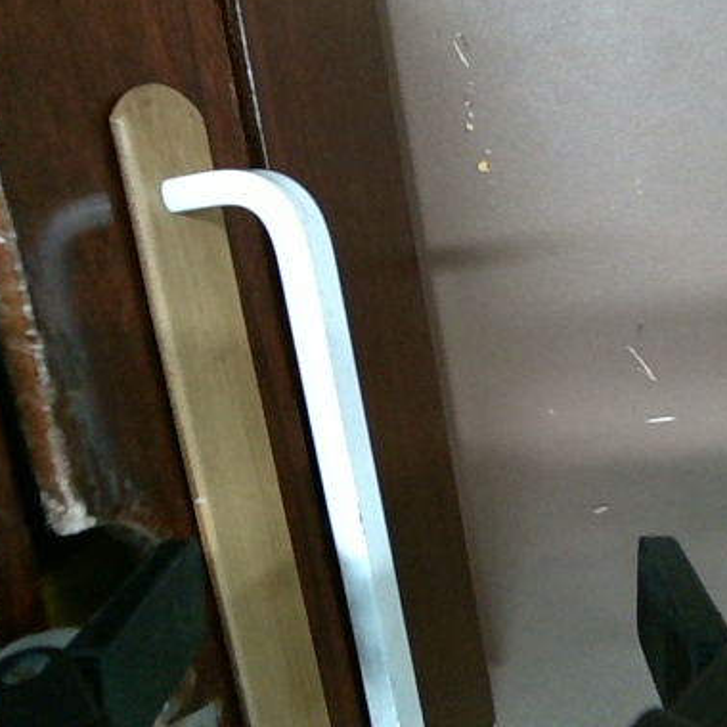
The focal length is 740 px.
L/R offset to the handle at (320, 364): left: 0.020 m
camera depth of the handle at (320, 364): 0.155 m
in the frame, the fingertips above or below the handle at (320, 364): below
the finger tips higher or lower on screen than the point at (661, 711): higher
